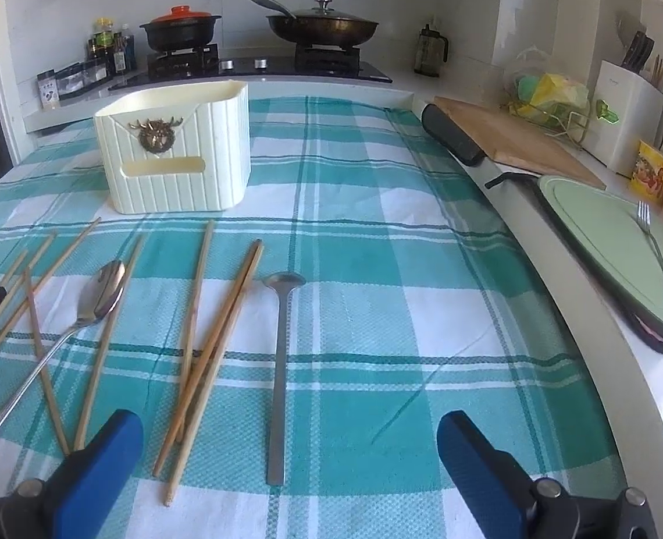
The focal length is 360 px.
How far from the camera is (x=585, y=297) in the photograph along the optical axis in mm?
248

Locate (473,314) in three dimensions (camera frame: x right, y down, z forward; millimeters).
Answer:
(122, 36, 287)

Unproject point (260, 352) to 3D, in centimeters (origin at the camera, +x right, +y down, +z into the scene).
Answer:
(-4.9, 5.8, 24.1)

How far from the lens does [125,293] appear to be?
26.8cm

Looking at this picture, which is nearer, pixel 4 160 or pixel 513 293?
pixel 513 293

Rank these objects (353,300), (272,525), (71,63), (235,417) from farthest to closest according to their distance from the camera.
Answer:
(71,63)
(353,300)
(235,417)
(272,525)

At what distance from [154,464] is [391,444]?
0.139m

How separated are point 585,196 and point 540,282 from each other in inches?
5.99

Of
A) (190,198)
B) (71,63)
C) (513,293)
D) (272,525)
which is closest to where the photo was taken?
(272,525)

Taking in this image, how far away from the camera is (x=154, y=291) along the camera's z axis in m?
0.274

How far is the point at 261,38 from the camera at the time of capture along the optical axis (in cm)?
110.1

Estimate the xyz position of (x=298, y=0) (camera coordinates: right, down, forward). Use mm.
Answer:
(-83, -973, 1017)

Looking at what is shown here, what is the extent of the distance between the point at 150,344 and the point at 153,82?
0.826 metres

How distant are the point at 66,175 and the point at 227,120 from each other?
0.350m

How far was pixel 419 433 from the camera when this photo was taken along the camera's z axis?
0.201 metres

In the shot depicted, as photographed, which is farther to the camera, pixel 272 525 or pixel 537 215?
pixel 537 215

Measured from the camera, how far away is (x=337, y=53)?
0.876 meters

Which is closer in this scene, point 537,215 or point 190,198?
point 537,215

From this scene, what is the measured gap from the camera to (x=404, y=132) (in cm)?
65.4

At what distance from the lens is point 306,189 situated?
42.3cm

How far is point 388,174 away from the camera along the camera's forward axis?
1.576ft

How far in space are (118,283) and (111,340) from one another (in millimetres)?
50

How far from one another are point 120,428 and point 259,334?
6.54 inches
